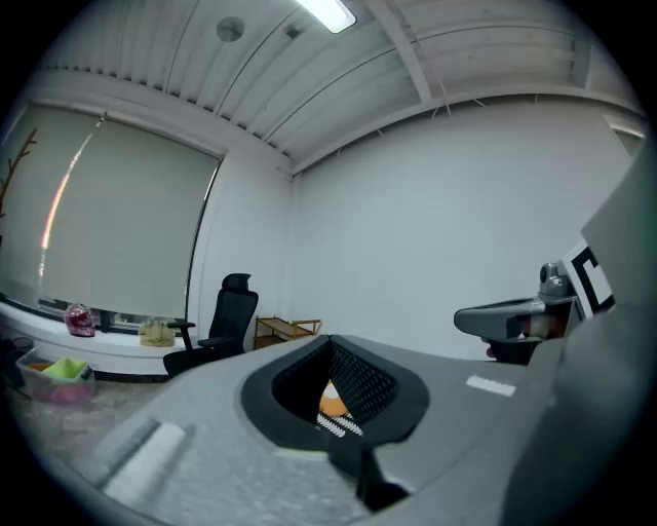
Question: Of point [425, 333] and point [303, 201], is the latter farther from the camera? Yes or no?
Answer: yes

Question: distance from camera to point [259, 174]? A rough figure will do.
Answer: 178 centimetres

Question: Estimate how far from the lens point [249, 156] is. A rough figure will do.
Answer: 168 centimetres

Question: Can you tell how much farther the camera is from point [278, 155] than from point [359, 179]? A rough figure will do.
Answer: 49 centimetres

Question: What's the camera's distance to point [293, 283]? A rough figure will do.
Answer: 182 centimetres

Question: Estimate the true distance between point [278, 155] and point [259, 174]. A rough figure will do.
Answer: 52 centimetres

